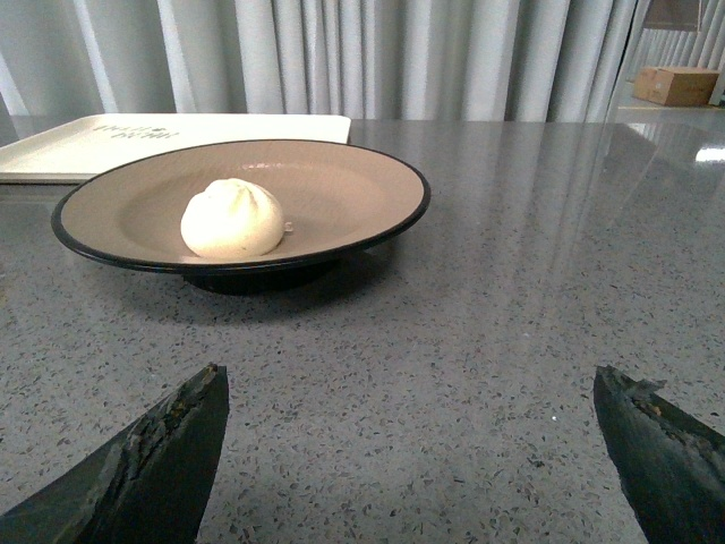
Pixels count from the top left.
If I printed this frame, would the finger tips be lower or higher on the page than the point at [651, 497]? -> higher
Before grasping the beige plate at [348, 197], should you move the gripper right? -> no
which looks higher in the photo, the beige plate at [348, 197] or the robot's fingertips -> the beige plate at [348, 197]
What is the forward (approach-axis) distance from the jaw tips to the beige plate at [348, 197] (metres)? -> 0.232
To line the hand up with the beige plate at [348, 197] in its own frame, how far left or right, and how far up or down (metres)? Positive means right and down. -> (-0.019, 0.043)
